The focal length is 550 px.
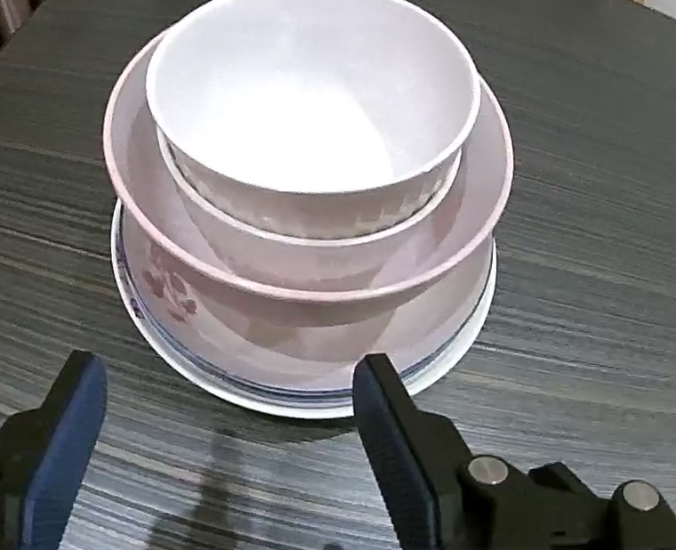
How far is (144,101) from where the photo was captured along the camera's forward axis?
0.627ft

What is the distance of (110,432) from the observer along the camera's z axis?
0.720 ft

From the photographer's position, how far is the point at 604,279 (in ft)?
0.986

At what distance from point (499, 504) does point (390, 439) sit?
0.027m

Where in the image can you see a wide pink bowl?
(309, 278)

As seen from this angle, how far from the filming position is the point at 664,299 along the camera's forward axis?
0.301 metres

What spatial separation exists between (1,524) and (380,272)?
142mm

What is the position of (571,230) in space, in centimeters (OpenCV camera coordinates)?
(14.5, -2.4, 31.5)

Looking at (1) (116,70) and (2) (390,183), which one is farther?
(1) (116,70)

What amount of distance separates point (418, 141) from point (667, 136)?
0.306 metres

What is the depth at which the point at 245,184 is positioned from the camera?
14.8cm

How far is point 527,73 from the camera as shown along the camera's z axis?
387 mm

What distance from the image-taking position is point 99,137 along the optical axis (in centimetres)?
29.7

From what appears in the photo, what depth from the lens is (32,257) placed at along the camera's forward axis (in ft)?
0.827

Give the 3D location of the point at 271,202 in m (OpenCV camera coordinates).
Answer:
(-0.019, -0.020, 0.153)

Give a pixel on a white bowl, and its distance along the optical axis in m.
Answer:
[313, 100], 0.221 m

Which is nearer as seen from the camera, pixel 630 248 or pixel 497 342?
pixel 497 342

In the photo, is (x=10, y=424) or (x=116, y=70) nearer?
(x=10, y=424)

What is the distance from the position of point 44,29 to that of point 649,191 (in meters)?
0.467
